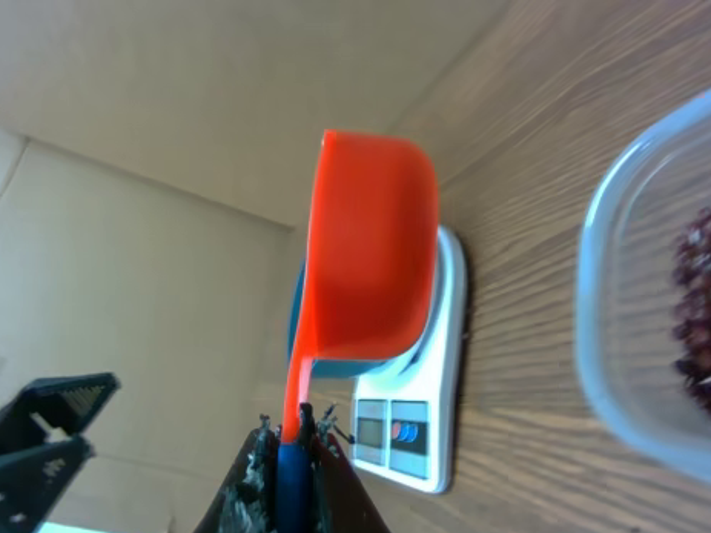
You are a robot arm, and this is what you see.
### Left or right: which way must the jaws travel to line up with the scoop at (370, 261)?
Right

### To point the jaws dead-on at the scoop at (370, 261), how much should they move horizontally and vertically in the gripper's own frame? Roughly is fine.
Right: 1 cm and up: 3 cm

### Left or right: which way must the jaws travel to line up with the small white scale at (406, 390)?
Right

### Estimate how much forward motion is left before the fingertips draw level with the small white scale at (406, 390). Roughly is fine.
25 cm

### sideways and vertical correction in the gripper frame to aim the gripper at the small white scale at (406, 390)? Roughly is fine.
Right: 8 cm and down: 18 cm

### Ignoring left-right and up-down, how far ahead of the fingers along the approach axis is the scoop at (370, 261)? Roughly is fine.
3 cm

